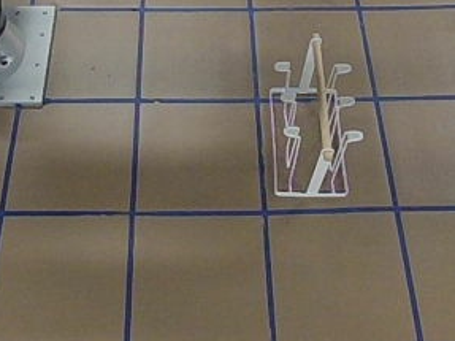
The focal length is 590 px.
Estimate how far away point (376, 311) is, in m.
0.975
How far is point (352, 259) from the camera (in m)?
1.016
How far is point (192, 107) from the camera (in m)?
1.173
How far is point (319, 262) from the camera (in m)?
1.013
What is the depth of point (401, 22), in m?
1.273
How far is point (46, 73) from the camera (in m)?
1.204
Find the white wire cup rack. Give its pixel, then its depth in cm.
(309, 146), 111.2 cm
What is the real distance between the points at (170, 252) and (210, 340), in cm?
16.1
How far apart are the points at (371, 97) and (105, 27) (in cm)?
58.0
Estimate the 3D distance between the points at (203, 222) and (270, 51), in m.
0.404
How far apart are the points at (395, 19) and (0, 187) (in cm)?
89.2
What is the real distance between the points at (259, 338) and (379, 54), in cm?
63.8
